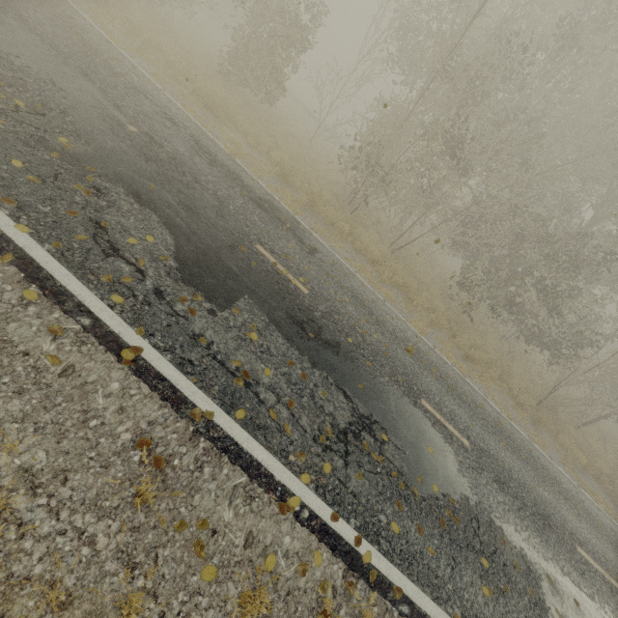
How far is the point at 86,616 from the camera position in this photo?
2.17 metres

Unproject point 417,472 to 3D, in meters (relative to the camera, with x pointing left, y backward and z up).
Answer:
(-1.83, -5.19, -2.75)

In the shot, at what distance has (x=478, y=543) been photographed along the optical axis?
5.03 m

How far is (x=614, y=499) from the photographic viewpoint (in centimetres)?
1255

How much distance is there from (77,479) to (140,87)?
9.80 m

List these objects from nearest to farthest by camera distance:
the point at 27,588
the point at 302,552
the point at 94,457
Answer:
the point at 27,588, the point at 94,457, the point at 302,552

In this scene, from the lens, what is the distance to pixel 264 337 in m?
4.94

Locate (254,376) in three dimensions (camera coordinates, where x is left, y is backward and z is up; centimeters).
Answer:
(76, -432, -94)

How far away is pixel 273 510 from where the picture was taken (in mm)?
3451

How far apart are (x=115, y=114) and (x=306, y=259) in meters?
5.07

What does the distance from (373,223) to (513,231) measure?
6952 millimetres

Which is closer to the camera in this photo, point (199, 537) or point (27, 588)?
point (27, 588)

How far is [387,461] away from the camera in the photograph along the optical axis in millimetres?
4914

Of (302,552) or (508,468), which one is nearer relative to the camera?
(302,552)

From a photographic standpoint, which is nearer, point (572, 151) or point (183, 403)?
point (183, 403)

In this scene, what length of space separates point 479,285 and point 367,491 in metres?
12.3

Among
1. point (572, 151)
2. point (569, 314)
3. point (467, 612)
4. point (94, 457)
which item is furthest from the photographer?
point (572, 151)

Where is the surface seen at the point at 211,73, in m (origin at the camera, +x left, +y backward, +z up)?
(4.74, -15.09, 11.48)

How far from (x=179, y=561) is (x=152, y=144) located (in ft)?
23.9

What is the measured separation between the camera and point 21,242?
3.48m

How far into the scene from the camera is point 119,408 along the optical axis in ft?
10.3

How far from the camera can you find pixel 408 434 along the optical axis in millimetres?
5730

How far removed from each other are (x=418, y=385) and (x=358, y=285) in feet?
11.2
